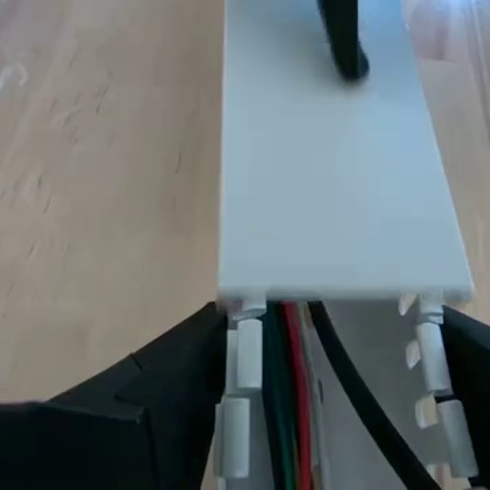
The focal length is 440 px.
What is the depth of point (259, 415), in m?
0.115
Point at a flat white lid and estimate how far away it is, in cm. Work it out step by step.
Pixel: (331, 164)
Edges: (221, 149), (438, 150)
Apparent span = sqrt((438 - 221)^2 + (150 - 149)^2) = 217 px
Real span ≈ 5.2 cm
Depth = focal length * real span / apparent span = 440 * 5.2 / 217 = 10.5 cm
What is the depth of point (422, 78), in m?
0.185
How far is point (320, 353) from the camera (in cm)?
12.6
